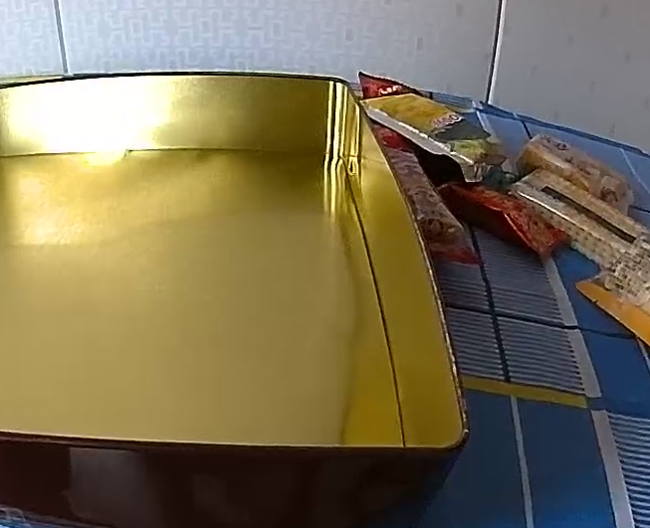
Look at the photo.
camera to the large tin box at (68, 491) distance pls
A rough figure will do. 14 centimetres
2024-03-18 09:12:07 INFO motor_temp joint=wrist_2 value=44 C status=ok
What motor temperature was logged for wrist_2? 44 C
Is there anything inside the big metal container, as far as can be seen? No, it looks empty.
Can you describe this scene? A large, shiny metal container sits on a table covered with a blue patterned cloth. To its right is a loose pile of packaged items in red, yellow and clear wrappers. Behind the table is a pale tiled wall.
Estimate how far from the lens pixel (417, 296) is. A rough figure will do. 20 centimetres
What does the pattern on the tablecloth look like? It has blue blocks and finely striped squares, divided by pale lines.
